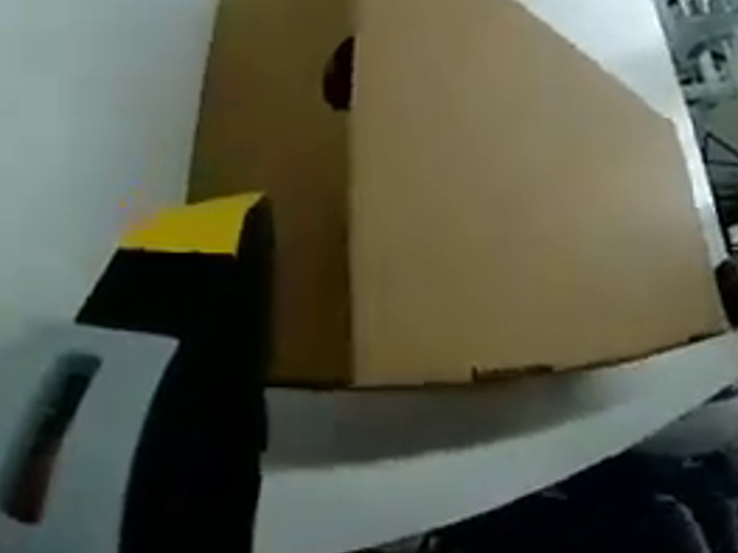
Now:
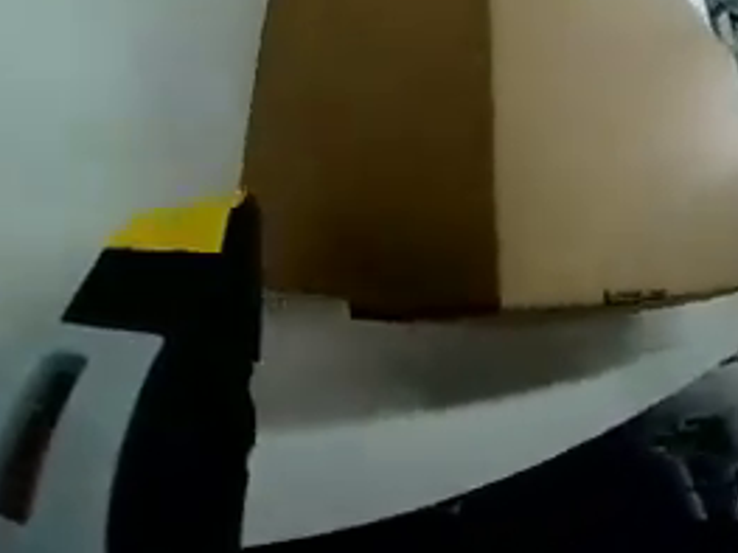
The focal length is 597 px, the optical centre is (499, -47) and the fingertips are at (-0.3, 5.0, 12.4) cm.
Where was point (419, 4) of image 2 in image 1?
[297, 128]
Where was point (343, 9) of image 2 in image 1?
[247, 126]
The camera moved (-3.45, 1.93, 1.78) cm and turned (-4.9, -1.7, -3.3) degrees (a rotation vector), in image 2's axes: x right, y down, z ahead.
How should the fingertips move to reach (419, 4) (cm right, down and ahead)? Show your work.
Same point in image 1: (297, 128)
Lens distortion: too large to triangulate
Depth ~ 14.3 cm
Right of the camera = (x - centre x) * depth / focal length = (419 - 499) * 14.3 / 597 = -1.9 cm
Down from the camera = (y - centre y) * depth / focal length = (4 - (-47)) * 14.3 / 597 = 1.2 cm
Offset = (right, down, depth) - fingertips = (-1.9, 1.2, 14.3) - (-0.3, 5.0, 12.4) = (-1.6, -3.8, 1.9) cm
If I closed now, would that point be between the fingertips? no
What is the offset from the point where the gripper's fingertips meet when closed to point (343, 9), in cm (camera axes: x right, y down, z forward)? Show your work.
Same point in image 1: (247, 126)
Lens distortion: too large to triangulate
Depth ~ 16.2 cm
Right of the camera = (x - centre x) * depth / focal length = (343 - 499) * 16.2 / 597 = -4.2 cm
Down from the camera = (y - centre y) * depth / focal length = (9 - (-47)) * 16.2 / 597 = 1.5 cm
Offset = (right, down, depth) - fingertips = (-4.2, 1.5, 16.2) - (-0.3, 5.0, 12.4) = (-3.9, -3.5, 3.8) cm
If I closed now, would that point be between the fingertips? no
